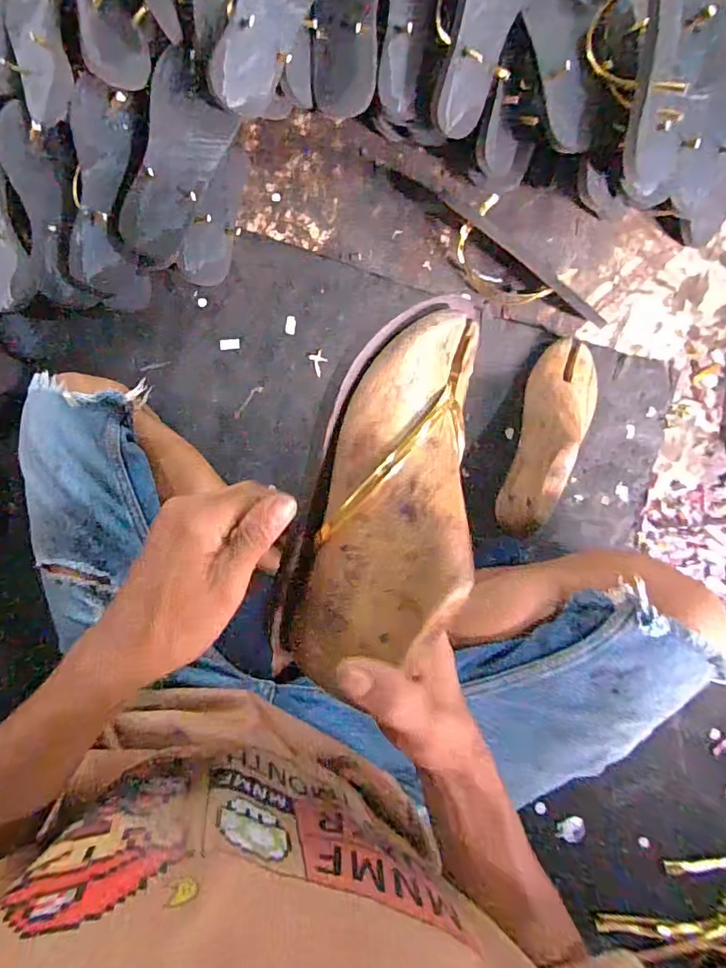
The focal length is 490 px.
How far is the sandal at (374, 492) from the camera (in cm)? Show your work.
Edges: (460, 301), (334, 690)
True size ≈ 24.2 cm
Apparent size = √((460 − 334)² + (690 − 301)²) = 409 px
Depth = focal length × true size ÷ apparent size = 490 × 24.2 ÷ 409 = 29.0 cm
